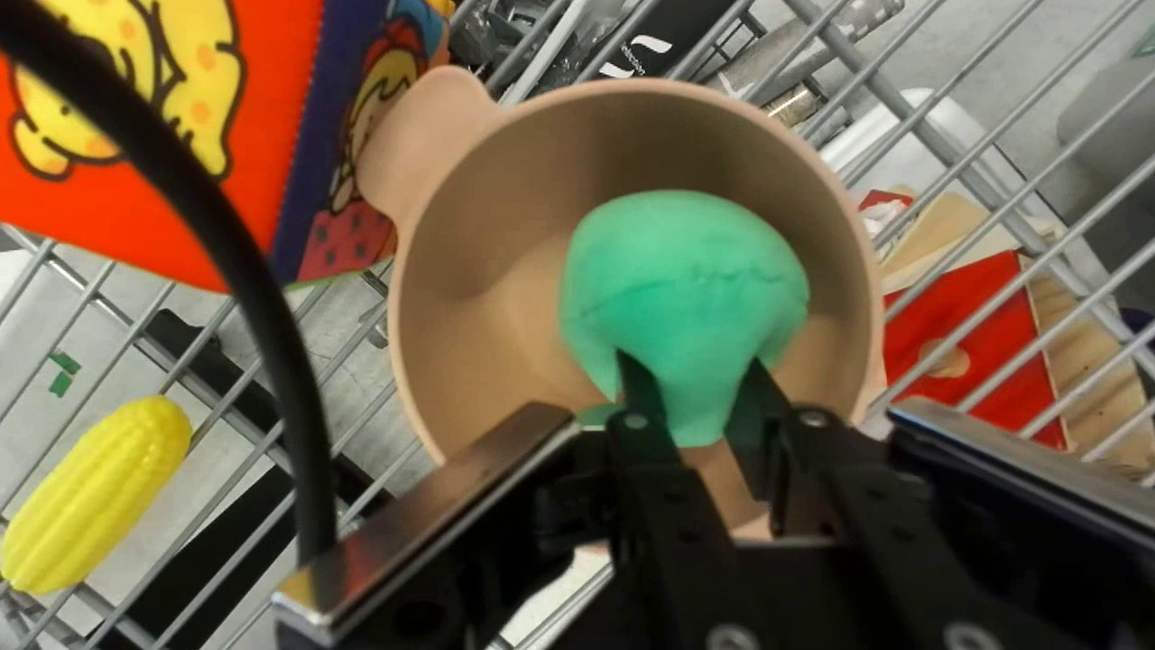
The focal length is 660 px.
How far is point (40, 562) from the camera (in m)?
0.222
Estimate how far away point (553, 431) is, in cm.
11.7
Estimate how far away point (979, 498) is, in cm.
10.6
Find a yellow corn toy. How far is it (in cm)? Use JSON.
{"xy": [90, 499], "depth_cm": 21.5}
